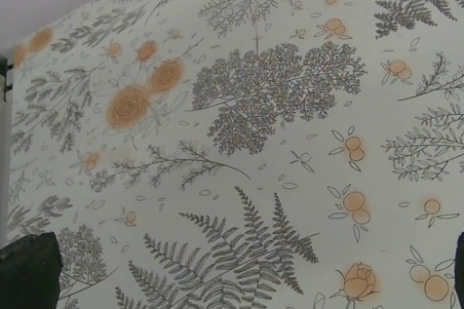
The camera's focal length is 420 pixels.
Centering the tool tip on the flowered table cover at pixel 359,87 calls for a sideways translation of 7 centimetres right.
The gripper's remaining advance to be level with the flowered table cover at pixel 359,87 is 19 centimetres.
